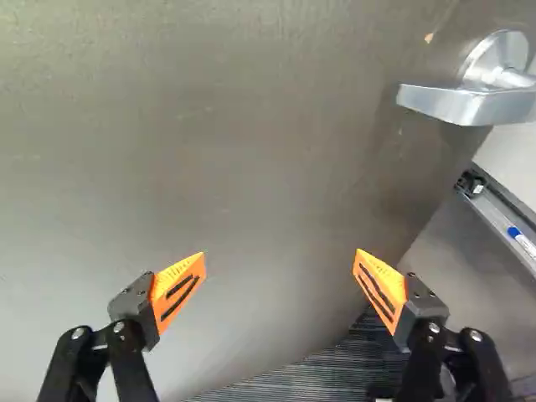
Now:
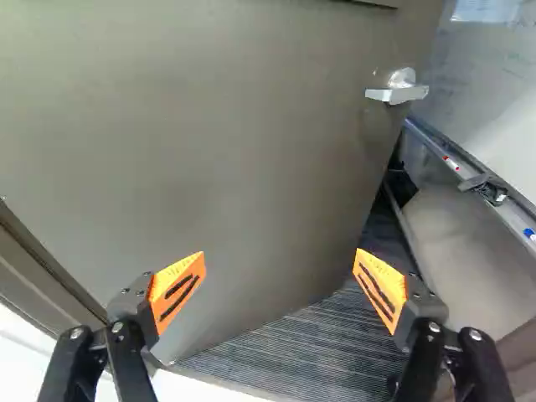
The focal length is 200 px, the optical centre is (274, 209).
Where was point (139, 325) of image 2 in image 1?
on the gripper
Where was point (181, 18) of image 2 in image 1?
out of view
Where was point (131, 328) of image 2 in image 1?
on the gripper
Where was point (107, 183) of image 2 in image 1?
out of view
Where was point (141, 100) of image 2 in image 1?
out of view
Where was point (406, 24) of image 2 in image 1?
out of view
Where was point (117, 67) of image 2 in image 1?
out of view
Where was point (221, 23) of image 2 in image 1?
out of view
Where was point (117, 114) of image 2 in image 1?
out of view
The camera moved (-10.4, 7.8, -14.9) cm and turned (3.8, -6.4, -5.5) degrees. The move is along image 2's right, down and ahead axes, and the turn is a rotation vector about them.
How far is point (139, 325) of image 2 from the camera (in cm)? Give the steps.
Same point in image 1: it moves with the camera, so can't triangulate
Depth ≈ 10.8 cm
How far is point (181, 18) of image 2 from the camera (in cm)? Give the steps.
Same point in image 1: out of view, so can't triangulate
Depth ≈ 28.5 cm
